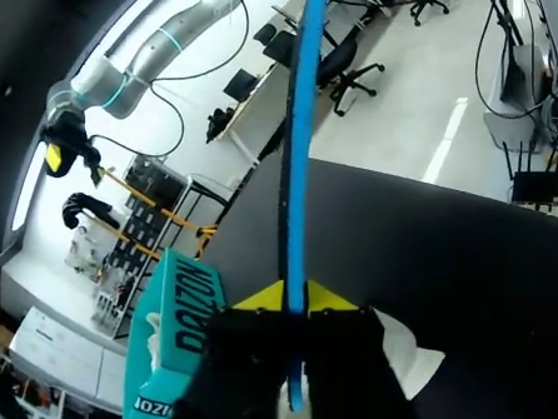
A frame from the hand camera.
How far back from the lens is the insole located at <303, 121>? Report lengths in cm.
7.3 cm
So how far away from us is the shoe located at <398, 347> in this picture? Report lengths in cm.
17.6 cm
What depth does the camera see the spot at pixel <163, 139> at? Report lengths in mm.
2736 mm
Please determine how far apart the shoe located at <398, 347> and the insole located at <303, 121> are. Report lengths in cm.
19.3 cm
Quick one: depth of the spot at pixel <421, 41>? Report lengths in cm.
178.5 cm
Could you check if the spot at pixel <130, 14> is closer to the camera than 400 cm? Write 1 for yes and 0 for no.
1
